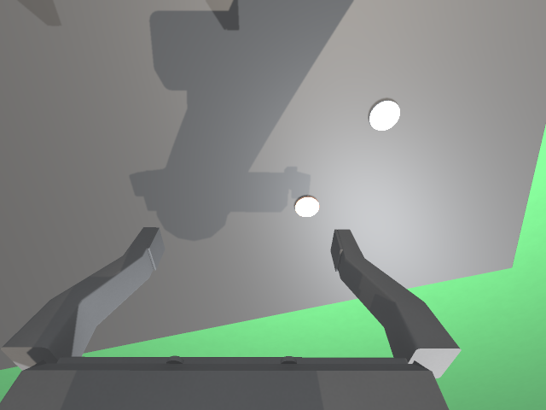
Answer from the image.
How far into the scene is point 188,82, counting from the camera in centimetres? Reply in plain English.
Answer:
Roughly 21 cm from the viewpoint.
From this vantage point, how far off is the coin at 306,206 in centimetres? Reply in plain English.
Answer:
Its depth is about 27 cm.
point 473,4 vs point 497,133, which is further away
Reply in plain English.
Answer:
point 497,133
